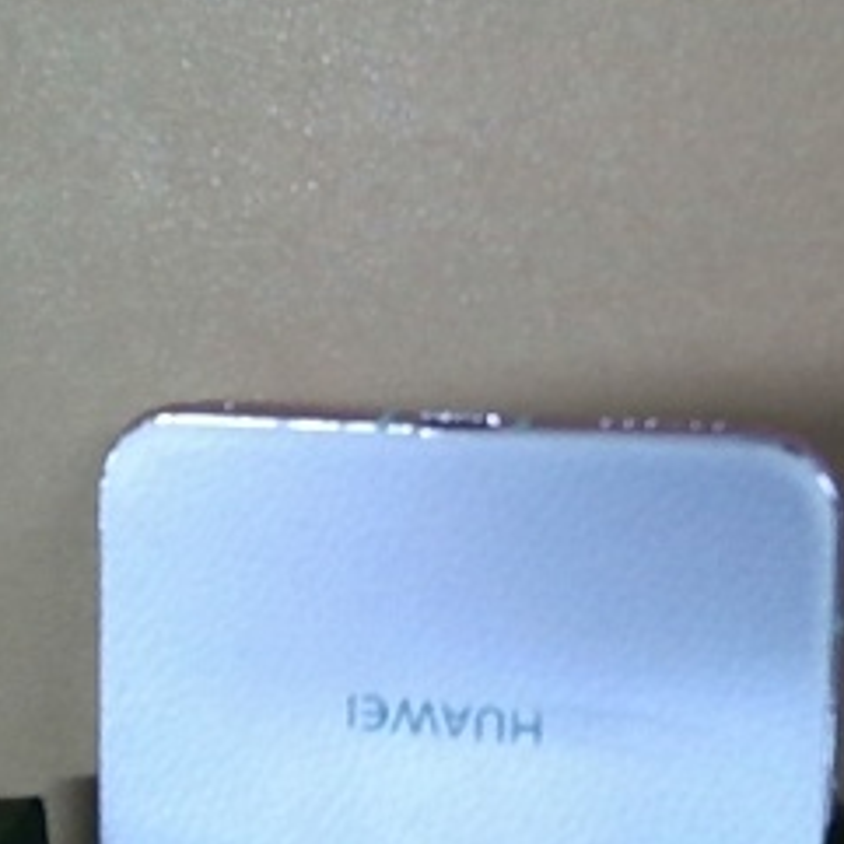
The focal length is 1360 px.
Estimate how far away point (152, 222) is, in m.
0.155
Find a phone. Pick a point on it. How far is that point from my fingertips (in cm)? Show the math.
Where the fingertips would meet: pixel (462, 842), depth: about 16.4 cm
Phone: pixel (467, 712), depth: about 13.4 cm
Forward = object depth - fingertip depth = 13.4 - 16.4 = -3.0 cm
Right of the fingertips: about 0.2 cm
Down from the fingertips: about -2.4 cm
Total distance = sqrt(forward^2 + right^2 + down^2) = sqrt((-3.0)^2 + 0.2^2 + (-2.4)^2) = 3.8 cm
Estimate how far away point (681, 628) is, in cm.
13.2
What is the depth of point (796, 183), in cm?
14.7
